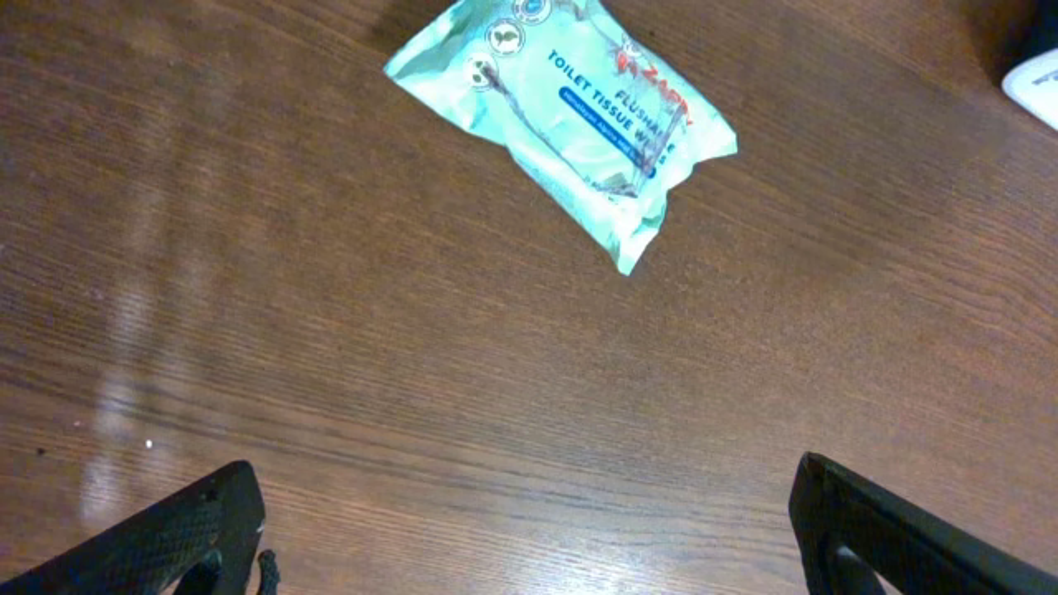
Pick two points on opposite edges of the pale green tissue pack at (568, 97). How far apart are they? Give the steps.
Physical span ~ 6.2 cm
Opposite edges: (516, 161), (623, 33)
Span in pixels = sqrt((623 - 516)**2 + (161 - 33)**2) = 167 px
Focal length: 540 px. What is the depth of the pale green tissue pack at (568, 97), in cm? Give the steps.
Depth = focal length * physical span / span in pixels = 540 * 6.2 / 167 = 20.0 cm
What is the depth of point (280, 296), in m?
0.220
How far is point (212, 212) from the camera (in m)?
0.211
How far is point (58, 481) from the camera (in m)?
0.209
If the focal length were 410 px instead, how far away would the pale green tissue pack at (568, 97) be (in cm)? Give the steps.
Depth = focal length * physical span / span in pixels = 410 * 6.2 / 167 = 15.2 cm
